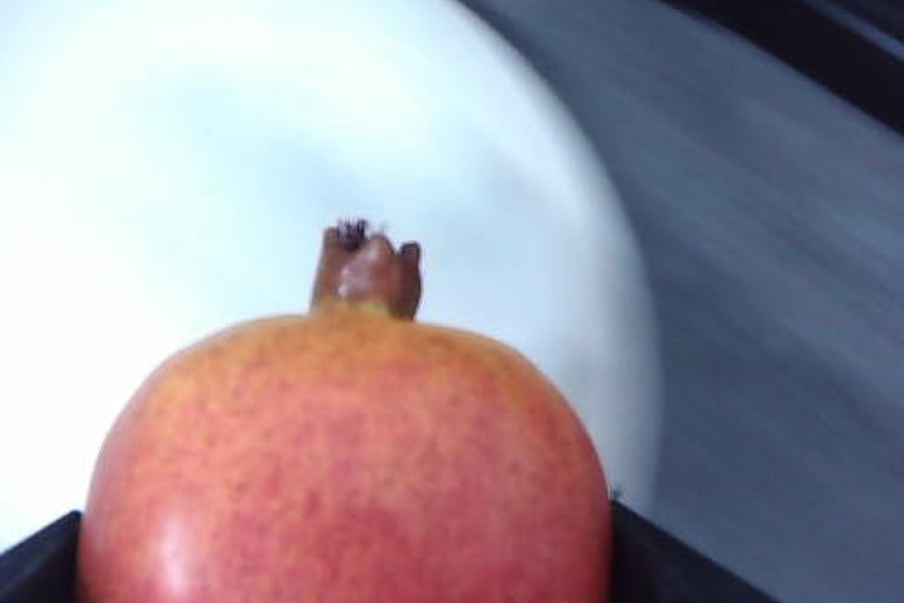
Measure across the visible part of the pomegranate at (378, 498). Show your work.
Real span ≈ 6.8 cm
Edge pixels: (89, 498), (607, 498)
Span in the image = 607 − 89 = 518 px
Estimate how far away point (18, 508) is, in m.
0.220
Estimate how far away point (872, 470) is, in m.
0.185
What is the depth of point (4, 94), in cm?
21.6
